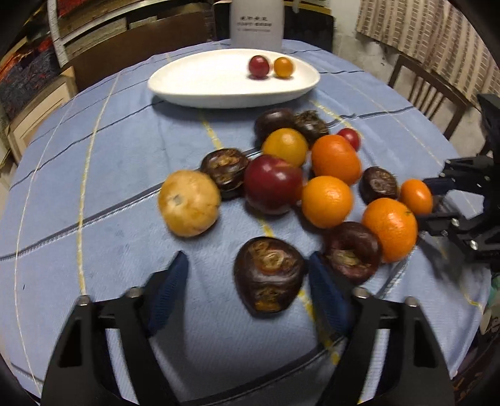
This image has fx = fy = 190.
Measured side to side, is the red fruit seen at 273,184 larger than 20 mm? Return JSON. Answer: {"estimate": true}
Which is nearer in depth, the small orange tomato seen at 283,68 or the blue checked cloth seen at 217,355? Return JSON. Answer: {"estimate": "blue checked cloth"}
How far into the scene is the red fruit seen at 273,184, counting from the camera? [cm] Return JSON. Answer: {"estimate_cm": 11.4}
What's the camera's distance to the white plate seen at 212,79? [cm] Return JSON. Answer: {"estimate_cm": 26.0}
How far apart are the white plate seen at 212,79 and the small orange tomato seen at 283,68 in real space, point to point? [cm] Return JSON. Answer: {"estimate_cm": 11.5}
